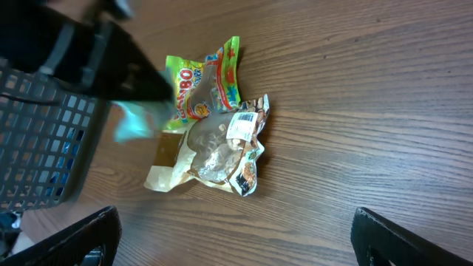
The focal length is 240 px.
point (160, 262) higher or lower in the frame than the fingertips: lower
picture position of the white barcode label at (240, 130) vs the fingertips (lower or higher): higher
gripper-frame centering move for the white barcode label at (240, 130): right: 0.008 metres and down: 0.073 metres
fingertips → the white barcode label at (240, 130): 0.261 metres
